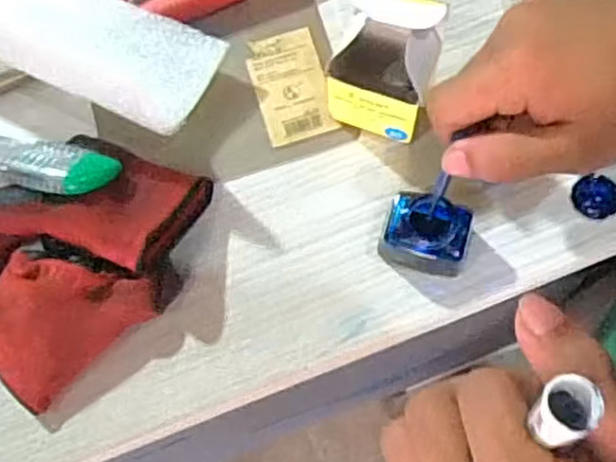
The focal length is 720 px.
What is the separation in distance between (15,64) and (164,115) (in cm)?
10.1

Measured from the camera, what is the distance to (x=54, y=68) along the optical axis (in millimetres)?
437

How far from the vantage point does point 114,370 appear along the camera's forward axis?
0.410m

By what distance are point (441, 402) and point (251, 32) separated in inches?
11.52

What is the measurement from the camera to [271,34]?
46.4 cm

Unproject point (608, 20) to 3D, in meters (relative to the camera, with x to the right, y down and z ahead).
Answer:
(0.124, -0.087, 0.293)

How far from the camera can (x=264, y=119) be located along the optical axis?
44.7 cm

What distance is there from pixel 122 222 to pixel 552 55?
243 mm

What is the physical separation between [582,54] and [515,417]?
15.0 cm

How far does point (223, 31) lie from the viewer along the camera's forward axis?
0.469m

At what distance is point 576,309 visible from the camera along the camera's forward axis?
1.543 feet

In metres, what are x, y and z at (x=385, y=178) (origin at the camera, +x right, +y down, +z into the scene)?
(0.047, -0.032, 0.432)

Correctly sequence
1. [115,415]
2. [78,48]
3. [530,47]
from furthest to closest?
[78,48]
[115,415]
[530,47]

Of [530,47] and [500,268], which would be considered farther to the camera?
[500,268]

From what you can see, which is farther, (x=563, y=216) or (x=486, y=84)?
(x=563, y=216)

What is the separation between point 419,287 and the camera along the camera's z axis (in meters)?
0.411

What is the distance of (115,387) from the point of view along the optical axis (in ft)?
1.336

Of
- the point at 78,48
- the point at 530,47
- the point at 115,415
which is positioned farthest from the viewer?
the point at 78,48

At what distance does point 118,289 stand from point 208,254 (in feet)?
0.184

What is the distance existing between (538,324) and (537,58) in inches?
4.66

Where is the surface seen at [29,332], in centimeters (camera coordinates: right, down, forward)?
(-15.0, 5.5, 39.3)

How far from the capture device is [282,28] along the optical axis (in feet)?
1.529

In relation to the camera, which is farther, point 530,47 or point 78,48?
point 78,48
